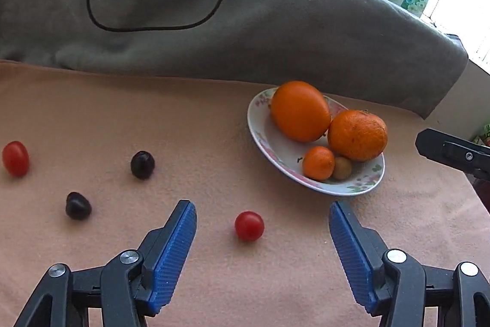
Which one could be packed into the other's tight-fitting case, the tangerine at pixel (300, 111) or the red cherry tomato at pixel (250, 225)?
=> the red cherry tomato
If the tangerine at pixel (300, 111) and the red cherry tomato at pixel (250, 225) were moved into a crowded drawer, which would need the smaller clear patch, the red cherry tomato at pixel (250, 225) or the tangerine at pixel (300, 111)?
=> the red cherry tomato
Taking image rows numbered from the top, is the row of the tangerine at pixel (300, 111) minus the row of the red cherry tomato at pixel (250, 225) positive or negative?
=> negative
